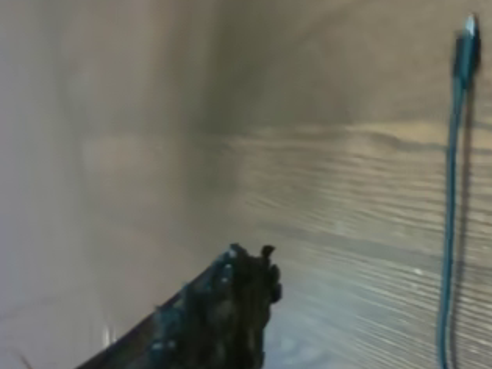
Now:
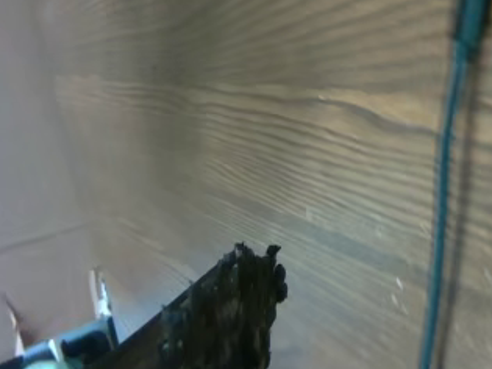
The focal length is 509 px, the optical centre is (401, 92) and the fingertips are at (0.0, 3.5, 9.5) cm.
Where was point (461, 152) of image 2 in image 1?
[461, 158]
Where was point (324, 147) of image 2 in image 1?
[352, 170]
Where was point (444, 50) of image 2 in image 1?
[448, 85]
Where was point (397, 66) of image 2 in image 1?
[413, 100]
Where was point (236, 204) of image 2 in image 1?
[270, 230]
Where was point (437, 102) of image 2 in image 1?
[444, 123]
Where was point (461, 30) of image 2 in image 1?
[460, 70]
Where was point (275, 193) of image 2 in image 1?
[308, 214]
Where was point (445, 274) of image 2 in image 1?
[454, 256]
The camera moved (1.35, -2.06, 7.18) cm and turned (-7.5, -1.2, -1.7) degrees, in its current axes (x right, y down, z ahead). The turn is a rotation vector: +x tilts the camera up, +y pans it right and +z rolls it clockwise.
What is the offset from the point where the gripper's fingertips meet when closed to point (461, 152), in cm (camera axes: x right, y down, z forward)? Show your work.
Match in image 1: (461, 158)
Lens distortion: small
Corrected for the turn = (461, 158) rotated by (7.5, 1.2, 1.7) degrees = (470, 93)
Disparity in y = 93 - 152 = -59 px
Pixels from centre = 93 - 92 = 1 px
Depth = (focal length * move down - pixels from centre * move ahead) / disparity = (509 * (-2.06) - 1 * 7.18) / (-59) = (-1048.54 - 7.18) / (-59) = -1055.72 / (-59) = 17.9 cm
Right of the camera = (x - centre x) * depth / focal length = (461 - 401) * 17.9 / 509 = 2.1 cm
Down from the camera = (y - centre y) * depth / focal length = (152 - 92) * 17.9 / 509 = 2.1 cm
From the fingertips = (right, down, depth) - fingertips = (2.1, 2.1, 17.9) - (0.0, 3.5, 9.5) = (2.1, -1.4, 8.4) cm
Between the fingers? no
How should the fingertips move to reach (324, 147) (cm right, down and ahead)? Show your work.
Match in image 1: (352, 170)
Lens distortion: small
Corrected for the turn = (352, 170) rotated by (7.5, 1.2, 1.7) degrees = (362, 101)
Disparity in y = 101 - 147 = -46 px
Pixels from centre = 101 - 92 = 9 px
Depth = (focal length * move down - pixels from centre * move ahead) / disparity = (509 * (-2.06) - 9 * 7.18) / (-46) = (-1048.54 - 64.62) / (-46) = -1113.16 / (-46) = 24.2 cm
Right of the camera = (x - centre x) * depth / focal length = (324 - 401) * 24.2 / 509 = -3.7 cm
Down from the camera = (y - centre y) * depth / focal length = (147 - 92) * 24.2 / 509 = 2.6 cm
From the fingertips = (right, down, depth) - fingertips = (-3.7, 2.6, 24.2) - (0.0, 3.5, 9.5) = (-3.7, -0.9, 14.7) cm
Between the fingers? no
